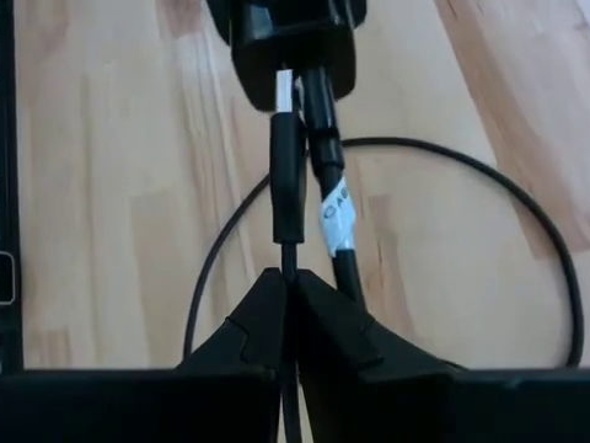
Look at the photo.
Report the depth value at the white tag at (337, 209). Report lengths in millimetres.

93

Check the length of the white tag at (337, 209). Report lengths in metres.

0.014

